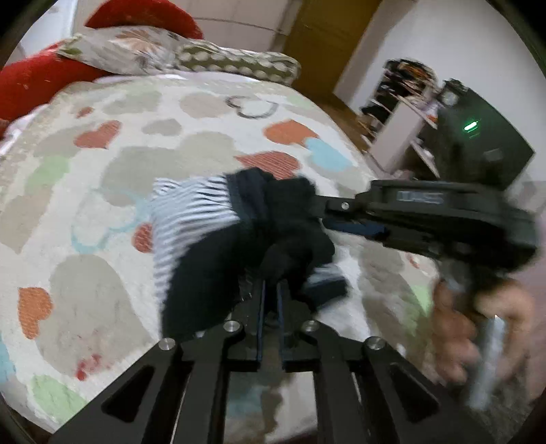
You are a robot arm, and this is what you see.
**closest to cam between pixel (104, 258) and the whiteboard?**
not in frame

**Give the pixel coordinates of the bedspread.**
(102, 163)

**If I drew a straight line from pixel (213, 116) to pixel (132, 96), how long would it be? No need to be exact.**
about 8 in

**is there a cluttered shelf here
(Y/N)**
Y

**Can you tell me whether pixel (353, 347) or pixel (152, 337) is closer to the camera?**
pixel (353, 347)

